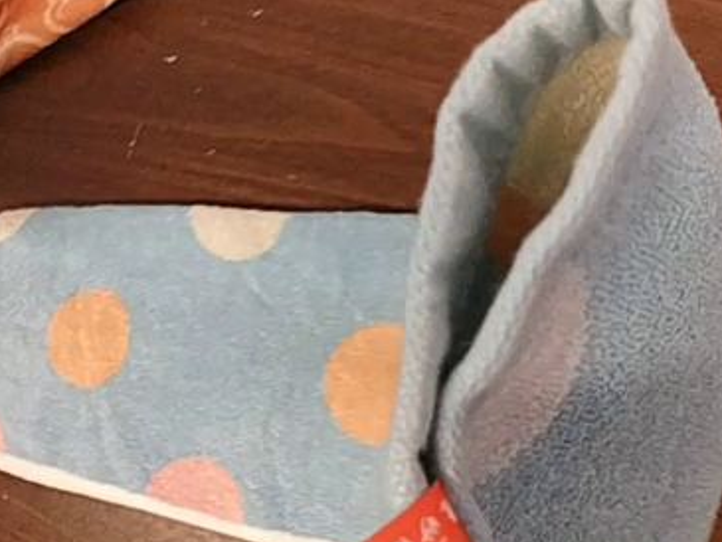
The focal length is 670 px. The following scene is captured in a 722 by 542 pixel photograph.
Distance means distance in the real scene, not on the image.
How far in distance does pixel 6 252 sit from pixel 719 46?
0.333 m

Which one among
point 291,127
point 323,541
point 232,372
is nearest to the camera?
point 323,541

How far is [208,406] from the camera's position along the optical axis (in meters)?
0.257

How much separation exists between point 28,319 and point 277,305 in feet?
0.430

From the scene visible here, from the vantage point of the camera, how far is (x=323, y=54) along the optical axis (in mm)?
283

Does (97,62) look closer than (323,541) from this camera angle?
No

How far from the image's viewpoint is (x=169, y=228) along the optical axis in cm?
27.8

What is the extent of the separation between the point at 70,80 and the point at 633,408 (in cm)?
32.2

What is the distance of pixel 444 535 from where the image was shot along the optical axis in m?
0.072

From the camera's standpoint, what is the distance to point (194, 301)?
0.269 meters

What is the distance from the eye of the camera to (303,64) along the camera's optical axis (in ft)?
0.933

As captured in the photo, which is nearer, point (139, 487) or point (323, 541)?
point (323, 541)

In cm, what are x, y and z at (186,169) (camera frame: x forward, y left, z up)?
(29.1, 7.8, 4.5)

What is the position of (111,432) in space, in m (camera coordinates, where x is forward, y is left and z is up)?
(0.267, 0.107, -0.068)

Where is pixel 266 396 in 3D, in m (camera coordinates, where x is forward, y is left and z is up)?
(0.251, 0.036, -0.047)

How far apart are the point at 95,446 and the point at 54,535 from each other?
0.190 ft

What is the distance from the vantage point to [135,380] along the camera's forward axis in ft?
0.886

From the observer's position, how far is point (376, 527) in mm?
229

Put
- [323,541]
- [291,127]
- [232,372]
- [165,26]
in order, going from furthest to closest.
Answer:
[165,26] → [291,127] → [232,372] → [323,541]

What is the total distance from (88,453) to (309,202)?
0.471 feet

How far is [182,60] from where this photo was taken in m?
0.305

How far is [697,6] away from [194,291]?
23.9 cm

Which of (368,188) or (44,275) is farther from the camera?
(44,275)
